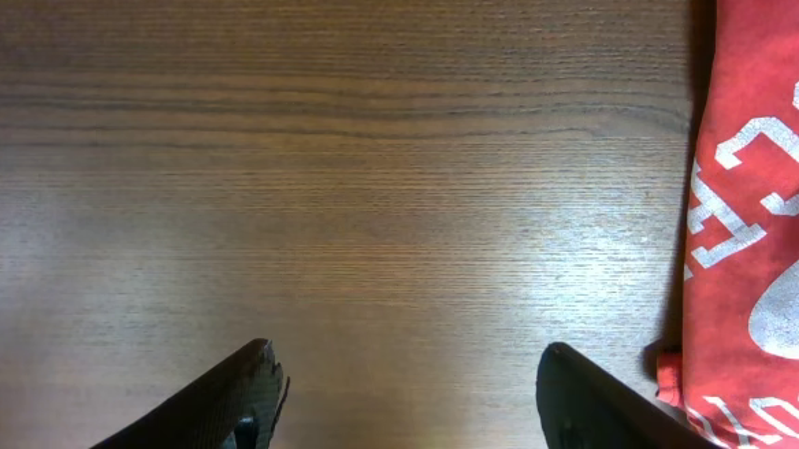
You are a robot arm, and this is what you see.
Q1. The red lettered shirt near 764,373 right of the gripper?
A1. yes

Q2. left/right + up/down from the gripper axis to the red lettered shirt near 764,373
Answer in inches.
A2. 7.3 inches right and 4.1 inches down

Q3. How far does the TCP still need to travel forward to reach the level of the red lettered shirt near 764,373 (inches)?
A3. 4.0 inches

